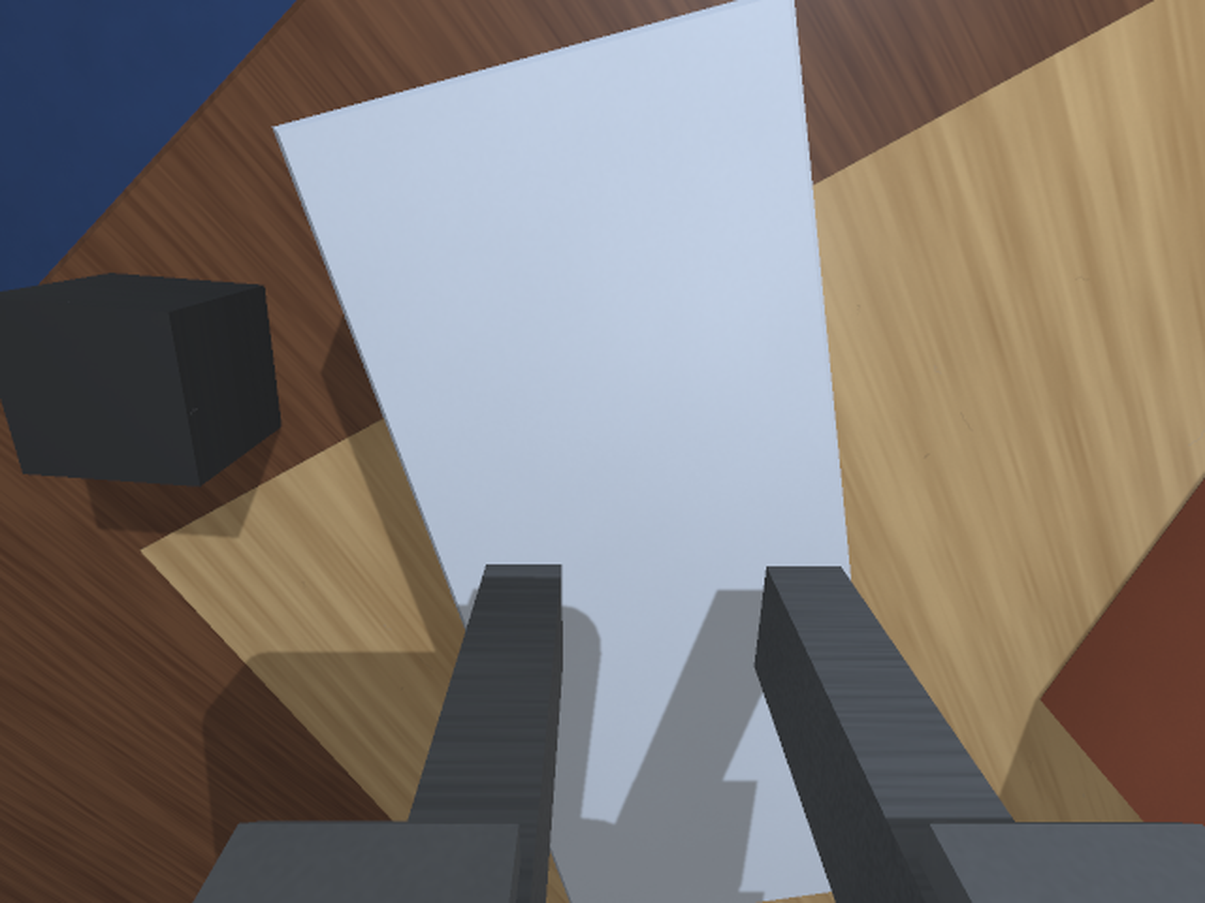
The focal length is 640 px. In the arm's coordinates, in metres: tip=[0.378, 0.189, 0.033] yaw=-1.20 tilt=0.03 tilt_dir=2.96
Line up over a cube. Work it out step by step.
Cube: at (136, 377)
Where the gripper would land: (654, 567)
Gap right in the picture ≈ -0.095 m
Gap up in the picture ≈ 0.024 m
Picture right, in the arm's axes = (cos(yaw), sin(yaw)) = (cos(-1.20), sin(-1.20)) = (0.362, -0.932)
Picture up, in the arm's axes = (-sin(yaw), cos(yaw)) = (0.932, 0.362)
Move = gap right × picture right + gap up × picture up = -0.095 × (0.362, -0.932) + 0.024 × (0.932, 0.362) = (-0.012, 0.097) m
New position = tip + move = (0.378, 0.189) + (-0.012, 0.097) = (0.366, 0.286) m
Distance to move = √((-0.012)² + 0.097²) = 0.098 m
Lined up already (within 0.02 m)? 0.098 ≥ 0.02, so no
